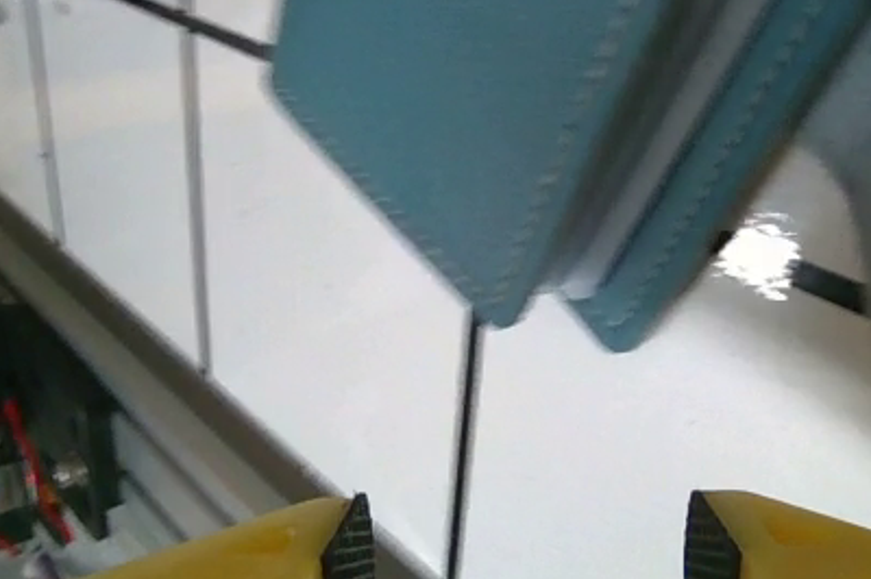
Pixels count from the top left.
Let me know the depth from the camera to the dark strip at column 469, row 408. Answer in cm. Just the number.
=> 16.1
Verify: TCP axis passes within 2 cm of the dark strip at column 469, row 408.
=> nope
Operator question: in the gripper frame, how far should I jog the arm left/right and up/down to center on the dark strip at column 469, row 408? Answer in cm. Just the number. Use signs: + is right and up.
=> (-1.0, -3.0)
